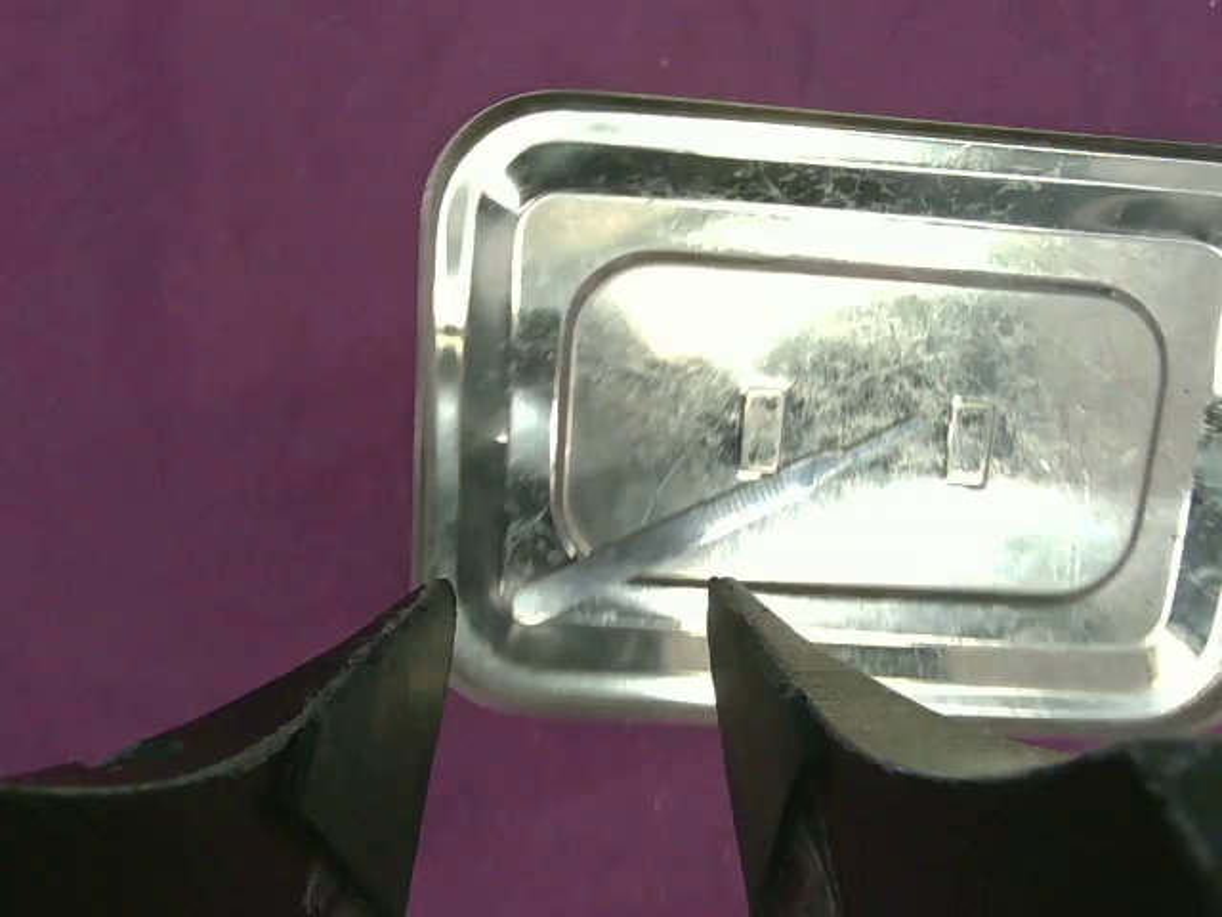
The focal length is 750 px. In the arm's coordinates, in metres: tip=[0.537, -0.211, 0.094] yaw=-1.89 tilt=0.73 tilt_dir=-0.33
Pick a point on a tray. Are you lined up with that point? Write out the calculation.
Tray: pixel (881, 373)
Going straight down, the gripper lands at: (589, 525)
Offset right in the picture ≈ 0.082 m
Offset up in the picture ≈ 0.044 m
Picture right, in the arm's axes = (cos(yaw), sin(yaw)) = (cos(-1.89), sin(-1.89)) = (-0.314, -0.949)
Picture up, in the arm's axes = (-sin(yaw), cos(yaw)) = (0.949, -0.314)
Move = offset right * picture right + offset up * picture up = 0.082 * (-0.314, -0.949) + 0.044 * (0.949, -0.314) = (0.016, -0.092) m
Goal = tip + move = (0.537, -0.211) + (0.016, -0.092) = (0.553, -0.303) m
Distance to move = sqrt(0.016^2 + (-0.092)^2) = 0.093 m
Lined up (within 0.02 m)? 0.093 >= 0.02, so no
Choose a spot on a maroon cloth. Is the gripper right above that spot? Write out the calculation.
Maroon cloth: pixel (214, 163)
Going straight down, the gripper lands at: (589, 525)
Offset right in the picture ≈ -0.101 m
Offset up in the picture ≈ 0.098 m
Picture right, in the arm's axes = (cos(yaw), sin(yaw)) = (cos(-1.89), sin(-1.89)) = (-0.314, -0.949)
Picture up, in the arm's axes = (-sin(yaw), cos(yaw)) = (0.949, -0.314)
Move = offset right * picture right + offset up * picture up = -0.101 * (-0.314, -0.949) + 0.098 * (0.949, -0.314) = (0.125, 0.065) m
Goal = tip + move = (0.537, -0.211) + (0.125, 0.065) = (0.662, -0.146) m
Distance to move = sqrt(0.125^2 + 0.065^2) = 0.141 m
Lined up (within 0.02 m)? 0.141 >= 0.02, so no
